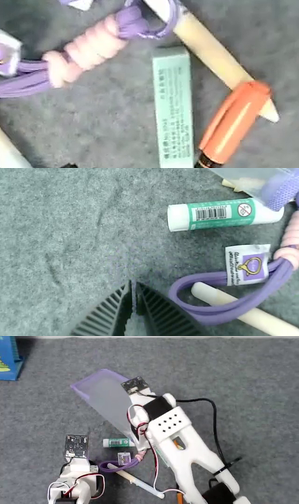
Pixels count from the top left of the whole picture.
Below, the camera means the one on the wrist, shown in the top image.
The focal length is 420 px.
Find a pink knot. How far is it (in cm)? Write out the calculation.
Pixel: (88, 50)
Edge pixels: (48, 74), (119, 32)
Size in pixels = √((119 - 48)² + (74 - 32)²) = 82 px
Actual size ≈ 3.7 cm
Distance = focal length × actual size / size in pixels = 420 × 3.7 / 82 = 19.0 cm
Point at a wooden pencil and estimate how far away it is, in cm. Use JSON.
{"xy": [208, 54], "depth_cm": 18.8}
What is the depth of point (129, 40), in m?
0.195
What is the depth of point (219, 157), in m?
0.194
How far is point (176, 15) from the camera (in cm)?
18.3
